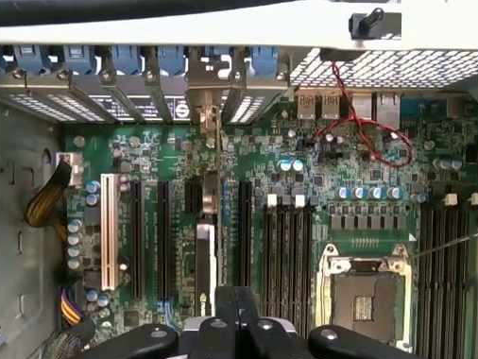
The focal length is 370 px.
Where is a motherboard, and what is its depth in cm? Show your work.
Pixel: (281, 209)
Endpoints: (67, 214), (470, 233)
Span in the image = √((470 − 67)² + (233 − 214)²) = 403 px
Actual span ≈ 31.5 cm
Depth = focal length × actual span / span in the image = 370 × 31.5 / 403 = 28.9 cm
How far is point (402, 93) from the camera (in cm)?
25.6
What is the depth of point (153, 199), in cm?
28.6
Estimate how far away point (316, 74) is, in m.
0.22
